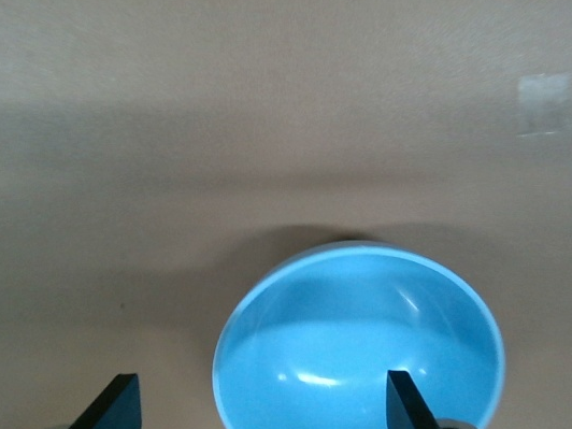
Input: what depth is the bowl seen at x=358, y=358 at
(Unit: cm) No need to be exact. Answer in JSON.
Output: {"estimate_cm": 24}
